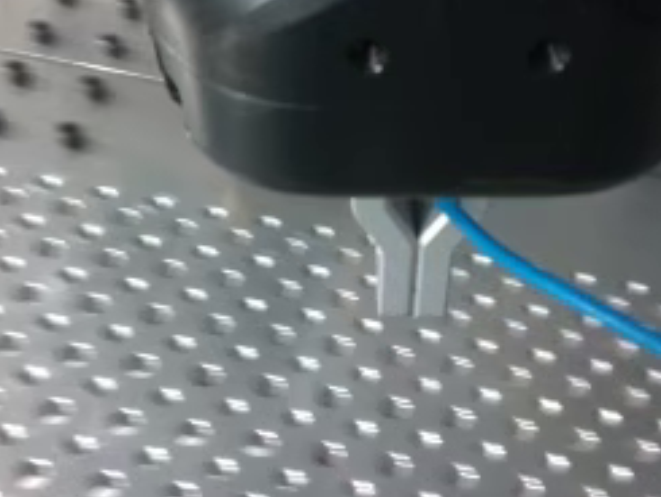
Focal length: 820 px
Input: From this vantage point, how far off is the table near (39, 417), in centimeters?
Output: I'd estimate 24.0 centimeters.
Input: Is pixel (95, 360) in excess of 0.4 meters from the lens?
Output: No
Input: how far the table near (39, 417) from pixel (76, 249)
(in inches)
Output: roughly 2.5 inches
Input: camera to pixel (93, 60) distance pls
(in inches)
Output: The camera is 13.8 inches from pixel (93, 60).
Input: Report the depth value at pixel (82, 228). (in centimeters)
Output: Close to 29.0 centimeters.
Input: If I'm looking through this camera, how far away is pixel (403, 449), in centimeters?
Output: Pixel (403, 449) sits about 24.9 centimeters away.
